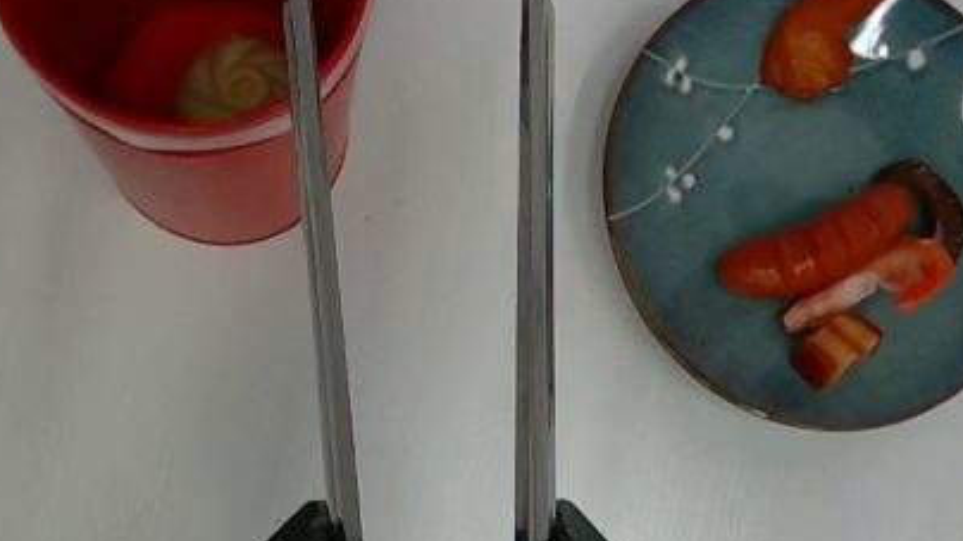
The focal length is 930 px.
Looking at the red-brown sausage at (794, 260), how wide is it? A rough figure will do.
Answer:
3 centimeters.
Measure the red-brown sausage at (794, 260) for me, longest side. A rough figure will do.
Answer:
9 centimeters.
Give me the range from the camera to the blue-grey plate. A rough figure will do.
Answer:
42 centimeters.
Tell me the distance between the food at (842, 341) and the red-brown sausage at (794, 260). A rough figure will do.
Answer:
4 centimeters.
